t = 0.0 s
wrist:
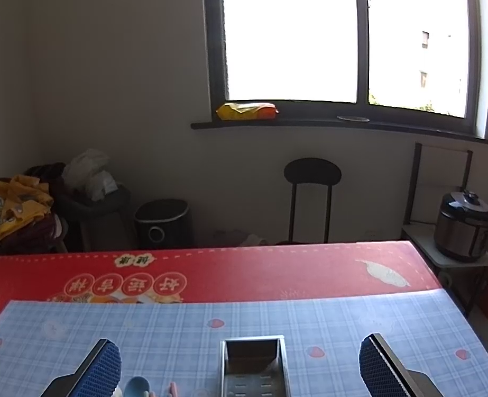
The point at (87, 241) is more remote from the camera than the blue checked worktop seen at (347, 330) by 32.8 inches.
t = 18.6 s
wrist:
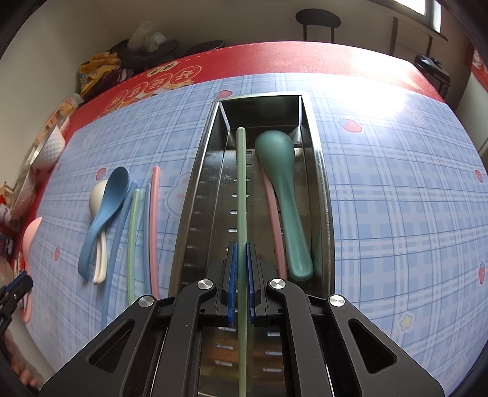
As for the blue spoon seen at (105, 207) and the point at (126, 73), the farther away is the point at (126, 73).
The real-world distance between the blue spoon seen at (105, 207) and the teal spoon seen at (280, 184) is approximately 7.6 inches.
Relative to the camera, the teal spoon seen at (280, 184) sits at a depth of 5.9 inches.
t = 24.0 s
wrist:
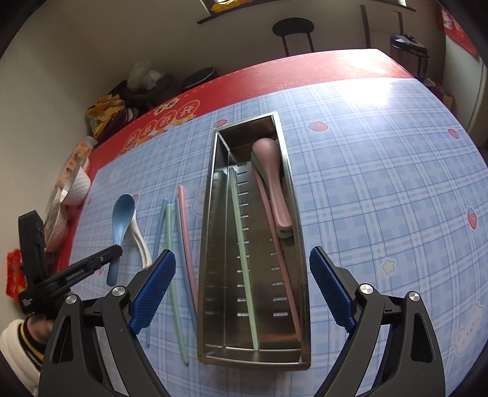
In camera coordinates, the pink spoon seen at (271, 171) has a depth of 8.4 inches.
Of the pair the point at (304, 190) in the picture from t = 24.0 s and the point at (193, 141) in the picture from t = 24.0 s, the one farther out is the point at (193, 141) in the picture from t = 24.0 s.
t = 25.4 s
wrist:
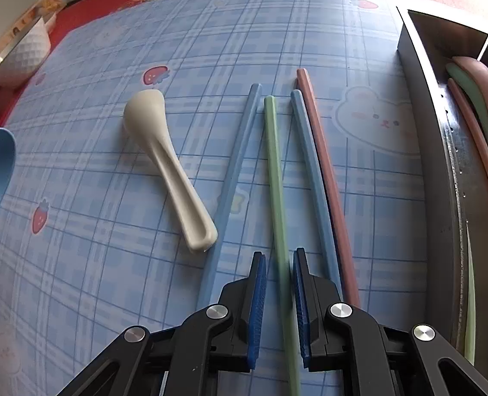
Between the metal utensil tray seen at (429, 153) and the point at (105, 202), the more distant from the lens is the point at (105, 202).
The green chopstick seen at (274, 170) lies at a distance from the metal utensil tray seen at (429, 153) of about 3.4 inches.
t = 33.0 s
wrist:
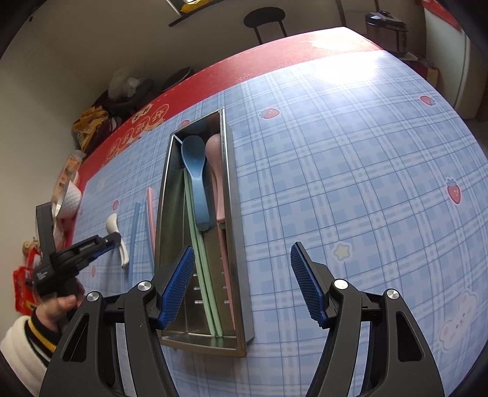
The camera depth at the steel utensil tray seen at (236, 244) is 6.1 inches.
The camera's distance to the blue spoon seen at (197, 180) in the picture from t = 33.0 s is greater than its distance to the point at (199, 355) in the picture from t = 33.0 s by 2.9 inches.
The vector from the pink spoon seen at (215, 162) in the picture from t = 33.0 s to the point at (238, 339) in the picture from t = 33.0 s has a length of 7.5 inches.
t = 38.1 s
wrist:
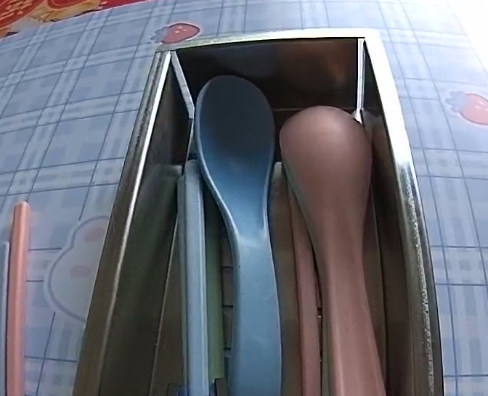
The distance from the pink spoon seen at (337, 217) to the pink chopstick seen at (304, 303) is 1.2 inches.
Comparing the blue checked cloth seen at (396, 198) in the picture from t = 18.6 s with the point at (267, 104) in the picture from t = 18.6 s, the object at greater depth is the point at (267, 104) in the picture from t = 18.6 s.
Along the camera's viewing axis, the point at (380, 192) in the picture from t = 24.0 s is 6.6 inches out.
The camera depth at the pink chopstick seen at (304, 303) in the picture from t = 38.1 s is 5.7 inches.
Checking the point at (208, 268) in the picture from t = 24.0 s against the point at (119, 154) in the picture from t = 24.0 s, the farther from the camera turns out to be the point at (119, 154) in the picture from t = 24.0 s.
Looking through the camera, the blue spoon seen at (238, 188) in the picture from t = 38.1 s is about 6.7 inches away.
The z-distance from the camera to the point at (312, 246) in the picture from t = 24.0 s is 6.9 inches.
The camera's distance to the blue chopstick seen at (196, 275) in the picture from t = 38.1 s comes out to 5.4 inches.
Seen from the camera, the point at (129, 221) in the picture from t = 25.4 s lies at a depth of 6.1 inches.
